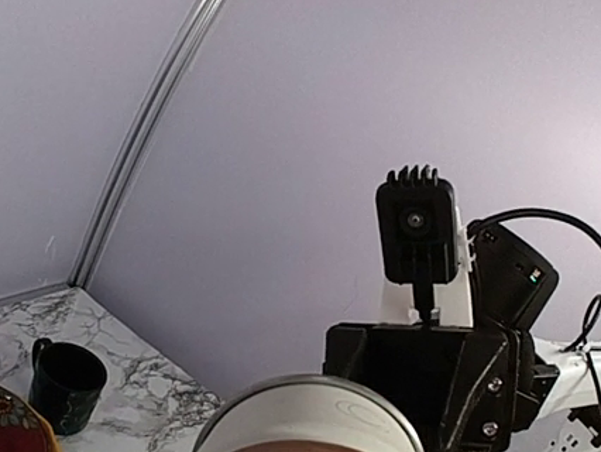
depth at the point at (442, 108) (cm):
67.6
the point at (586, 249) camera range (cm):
62.5
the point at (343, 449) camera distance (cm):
8.0
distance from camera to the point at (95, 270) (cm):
85.8
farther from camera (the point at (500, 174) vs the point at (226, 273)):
point at (226, 273)
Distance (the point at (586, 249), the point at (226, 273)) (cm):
57.4
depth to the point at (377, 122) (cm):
70.3
